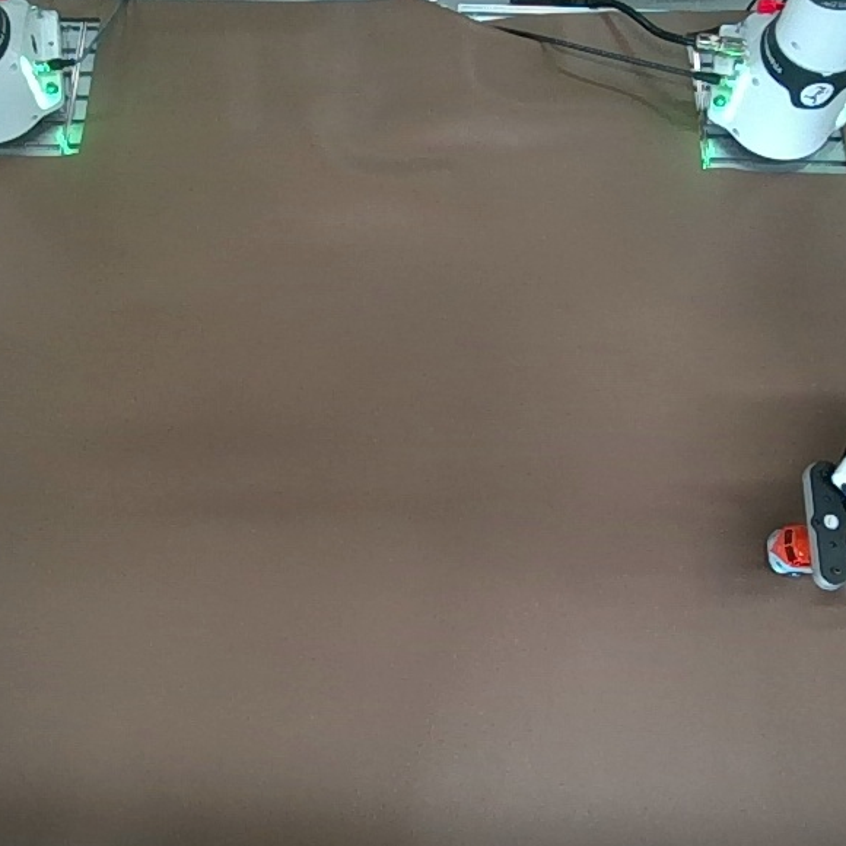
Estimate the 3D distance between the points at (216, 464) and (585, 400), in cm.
44.5
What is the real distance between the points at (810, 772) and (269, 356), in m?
0.762
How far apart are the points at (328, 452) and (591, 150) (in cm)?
53.9
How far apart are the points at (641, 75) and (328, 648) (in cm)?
87.3
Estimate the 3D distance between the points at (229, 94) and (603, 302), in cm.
57.1
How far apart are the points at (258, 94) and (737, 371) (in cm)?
71.5
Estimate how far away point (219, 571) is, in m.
1.070
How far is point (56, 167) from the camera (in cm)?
123.7
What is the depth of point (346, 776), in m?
1.001
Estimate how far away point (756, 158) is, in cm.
125.2
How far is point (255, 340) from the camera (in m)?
1.164
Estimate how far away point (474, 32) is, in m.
1.265
